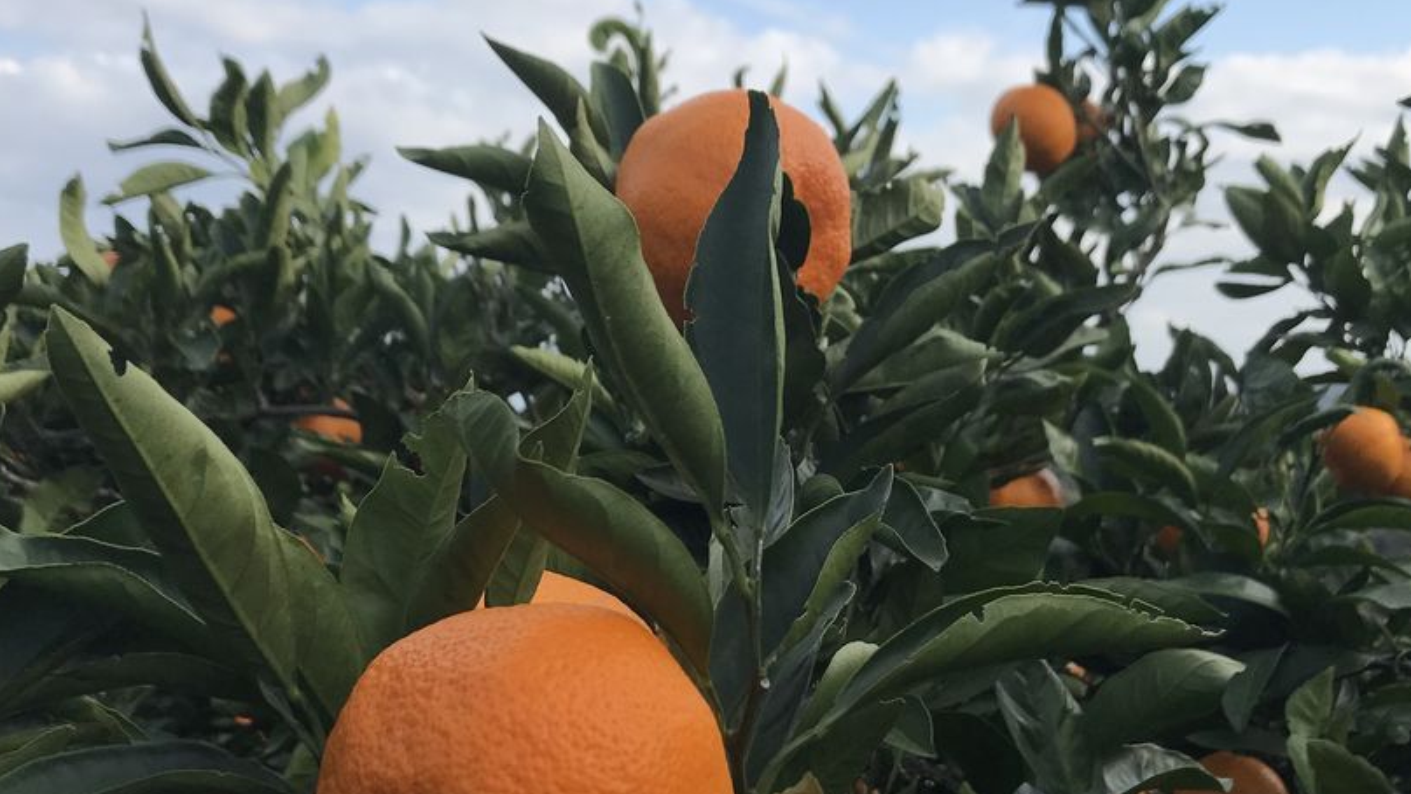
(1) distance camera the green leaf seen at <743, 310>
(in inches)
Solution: 15.8
